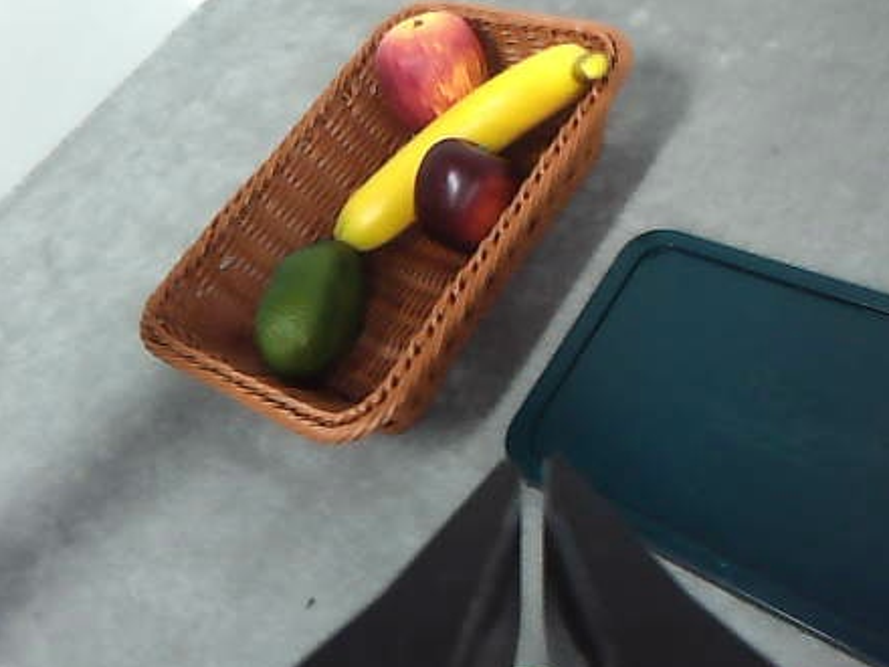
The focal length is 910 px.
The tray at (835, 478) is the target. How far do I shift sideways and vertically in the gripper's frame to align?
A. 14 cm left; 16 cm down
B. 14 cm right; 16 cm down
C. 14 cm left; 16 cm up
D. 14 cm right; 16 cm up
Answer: B
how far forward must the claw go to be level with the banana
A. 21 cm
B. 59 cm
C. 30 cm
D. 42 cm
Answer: D
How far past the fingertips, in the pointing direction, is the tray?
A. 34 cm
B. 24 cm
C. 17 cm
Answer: B
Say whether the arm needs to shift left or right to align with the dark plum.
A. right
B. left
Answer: B
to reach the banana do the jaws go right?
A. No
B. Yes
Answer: A
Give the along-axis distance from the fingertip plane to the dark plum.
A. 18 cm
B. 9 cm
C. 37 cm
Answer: C
